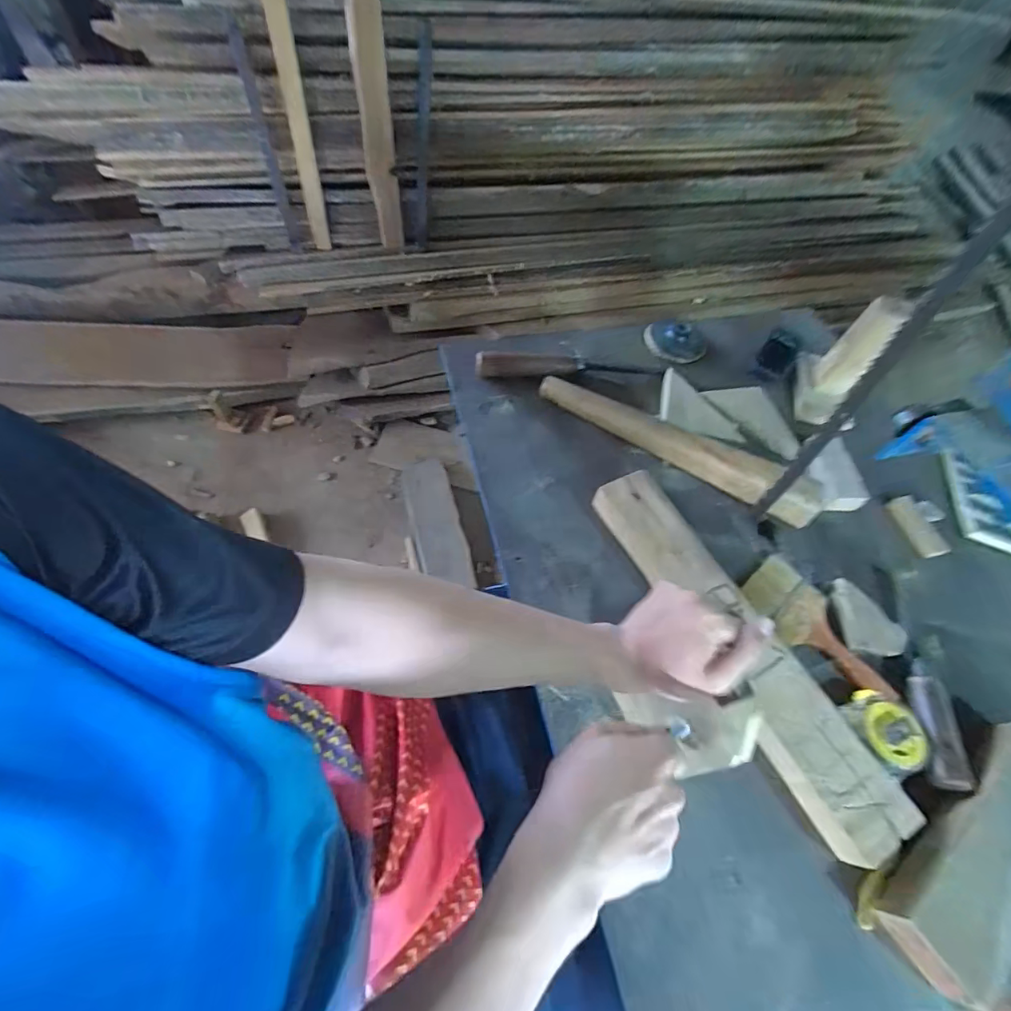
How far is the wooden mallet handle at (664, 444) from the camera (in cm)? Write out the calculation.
Edges: (542, 379), (820, 513)
Physical span ≈ 38.7 cm
Span in pixels = √((820 - 542)² + (513 - 379)²) = 309 px
Focal length ≈ 480 px
Distance from the camera = focal length · physical span / span in pixels = 480 · 38.7 / 309 = 60.1 cm
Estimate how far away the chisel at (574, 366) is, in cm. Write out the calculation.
Edges: (475, 369), (660, 369)
Physical span ≈ 25.7 cm
Span in pixels = 660 - 475 = 185 px
Distance from the camera = focal length · physical span / span in pixels = 480 · 25.7 / 185 = 66.7 cm
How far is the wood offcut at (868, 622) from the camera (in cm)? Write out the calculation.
Edges: (829, 586), (902, 654)
Physical span ≈ 10.7 cm
Span in pixels = √((902 - 829)² + (654 - 586)²) = 100 px
Distance from the camera = focal length · physical span / span in pixels = 480 · 10.7 / 100 = 51.4 cm
